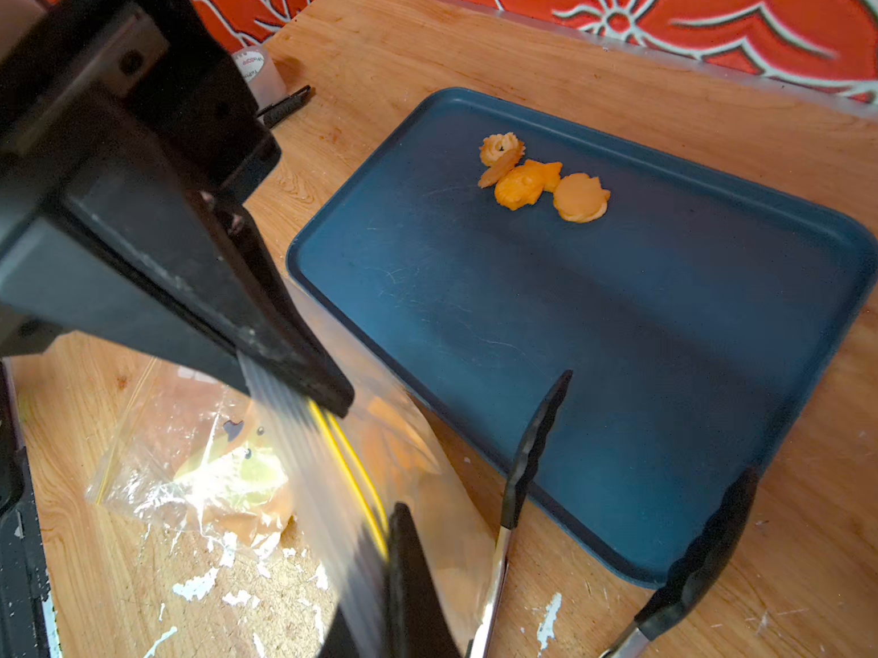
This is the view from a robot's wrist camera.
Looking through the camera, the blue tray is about 270 mm away.
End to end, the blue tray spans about 404 mm.
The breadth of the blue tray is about 279 mm.
